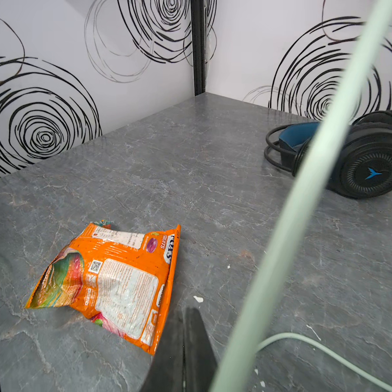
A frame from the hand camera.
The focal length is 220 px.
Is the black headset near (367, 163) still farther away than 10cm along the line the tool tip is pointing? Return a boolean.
True
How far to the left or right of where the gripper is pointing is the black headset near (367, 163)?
25.3cm right, approximately.
